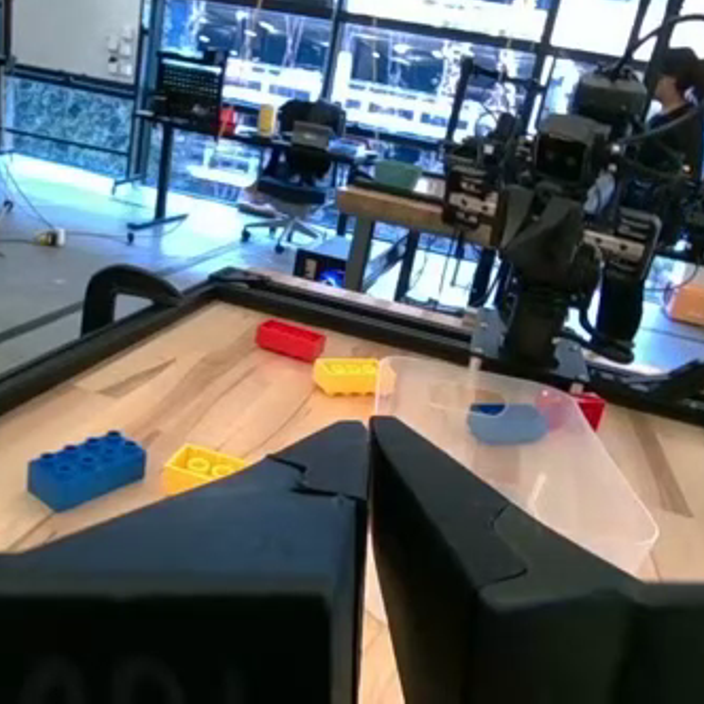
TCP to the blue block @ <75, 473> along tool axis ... 25 centimetres
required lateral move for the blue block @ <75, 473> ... Left
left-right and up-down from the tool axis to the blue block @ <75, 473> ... Left: 14 centimetres / down: 16 centimetres
